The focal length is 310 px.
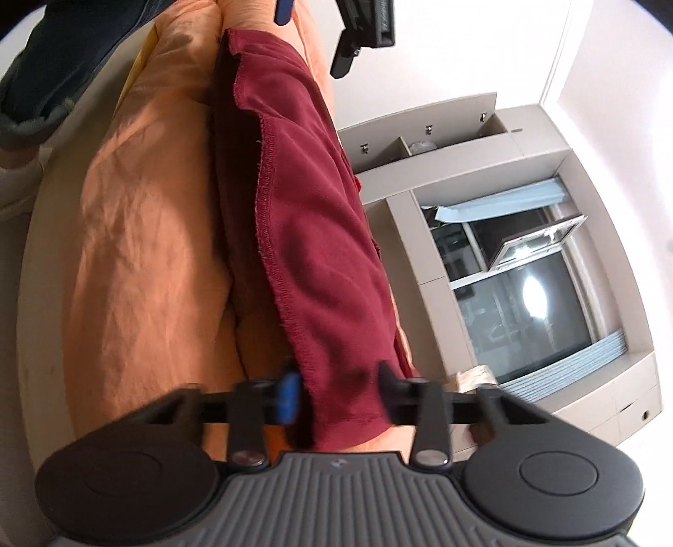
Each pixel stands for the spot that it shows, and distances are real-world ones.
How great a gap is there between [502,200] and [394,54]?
1625 millimetres

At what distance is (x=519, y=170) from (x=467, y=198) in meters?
0.571

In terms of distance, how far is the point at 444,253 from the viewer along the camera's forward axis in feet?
9.402

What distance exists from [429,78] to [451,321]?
5.923ft

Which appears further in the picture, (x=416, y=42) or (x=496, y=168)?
(x=496, y=168)

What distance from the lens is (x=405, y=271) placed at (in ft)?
8.727

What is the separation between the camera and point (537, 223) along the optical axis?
262.6 centimetres

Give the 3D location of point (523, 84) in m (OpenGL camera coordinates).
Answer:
(1.615, 1.850, -1.928)

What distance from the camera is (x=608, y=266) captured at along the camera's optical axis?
2.102 meters

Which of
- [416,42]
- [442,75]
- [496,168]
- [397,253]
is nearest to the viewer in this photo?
[416,42]

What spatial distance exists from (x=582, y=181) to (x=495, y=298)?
1.464 metres

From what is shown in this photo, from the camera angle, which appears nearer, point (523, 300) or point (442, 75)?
point (442, 75)

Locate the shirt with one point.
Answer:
(303, 219)

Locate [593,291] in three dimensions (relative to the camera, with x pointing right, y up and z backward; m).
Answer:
(2.443, 0.022, -2.273)

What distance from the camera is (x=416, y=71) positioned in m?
1.783

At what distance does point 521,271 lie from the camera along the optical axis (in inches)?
108.35

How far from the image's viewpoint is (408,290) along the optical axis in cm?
263.0

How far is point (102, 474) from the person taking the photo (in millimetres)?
43
